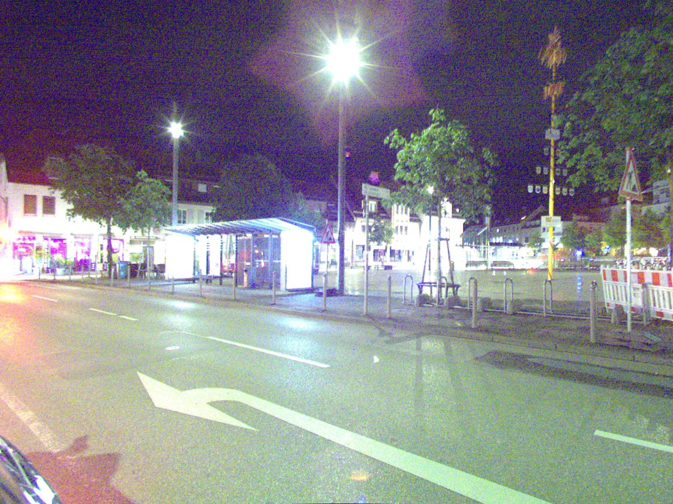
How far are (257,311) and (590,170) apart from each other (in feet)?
27.9

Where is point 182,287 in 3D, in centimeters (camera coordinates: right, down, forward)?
(-681, 155, 1879)

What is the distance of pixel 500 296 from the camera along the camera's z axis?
13.6 m

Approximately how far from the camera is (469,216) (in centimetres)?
1299

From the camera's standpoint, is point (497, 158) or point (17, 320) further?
point (497, 158)

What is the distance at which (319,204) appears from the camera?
50.9 meters

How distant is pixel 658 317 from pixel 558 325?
2.22m

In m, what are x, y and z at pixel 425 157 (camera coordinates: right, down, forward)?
(2.36, -2.41, 10.94)

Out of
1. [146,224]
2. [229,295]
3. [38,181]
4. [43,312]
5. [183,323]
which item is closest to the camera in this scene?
[183,323]

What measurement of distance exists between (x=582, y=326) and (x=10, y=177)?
3951cm

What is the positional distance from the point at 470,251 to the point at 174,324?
137 feet

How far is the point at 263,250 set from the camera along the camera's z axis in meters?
18.3

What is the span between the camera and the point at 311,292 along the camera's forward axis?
50.5 feet

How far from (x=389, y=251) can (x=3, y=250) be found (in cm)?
4094

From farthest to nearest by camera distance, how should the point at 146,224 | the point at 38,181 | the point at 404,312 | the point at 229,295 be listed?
the point at 38,181, the point at 146,224, the point at 229,295, the point at 404,312

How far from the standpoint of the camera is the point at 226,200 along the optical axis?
113 ft

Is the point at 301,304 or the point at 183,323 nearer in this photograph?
the point at 183,323

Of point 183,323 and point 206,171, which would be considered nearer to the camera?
point 183,323

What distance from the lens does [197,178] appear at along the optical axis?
42199 millimetres

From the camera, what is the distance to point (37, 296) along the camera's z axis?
15679 mm

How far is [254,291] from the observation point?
1663 cm

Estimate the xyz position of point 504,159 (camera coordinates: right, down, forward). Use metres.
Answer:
(4.64, -2.48, 11.48)

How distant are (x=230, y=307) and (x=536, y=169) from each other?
18.3m
